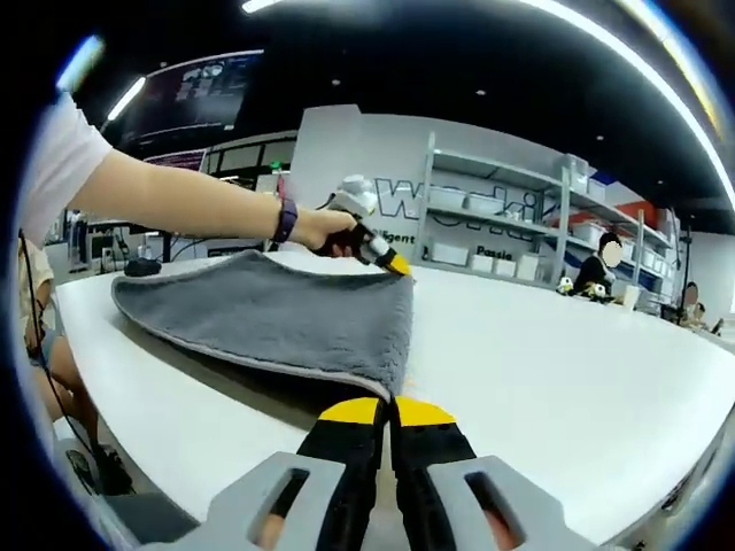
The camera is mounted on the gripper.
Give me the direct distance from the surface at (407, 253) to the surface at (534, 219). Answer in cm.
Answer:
approx. 169.6 centimeters
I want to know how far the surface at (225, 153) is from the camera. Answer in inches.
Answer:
approx. 124.3 inches
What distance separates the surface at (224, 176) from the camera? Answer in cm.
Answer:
approx. 325.2 centimeters
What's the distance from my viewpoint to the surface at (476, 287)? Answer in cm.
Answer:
approx. 75.7 centimeters
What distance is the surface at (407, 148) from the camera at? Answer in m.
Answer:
approx. 2.583 meters
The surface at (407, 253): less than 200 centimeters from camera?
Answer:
no
